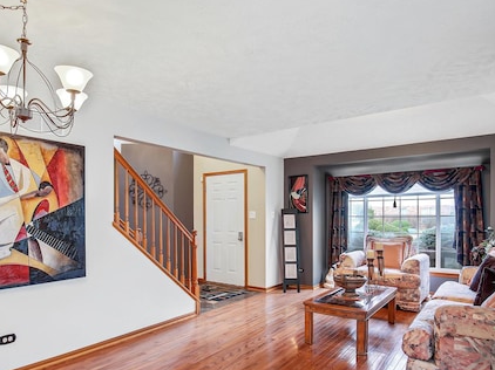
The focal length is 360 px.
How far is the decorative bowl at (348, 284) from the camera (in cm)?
367.2
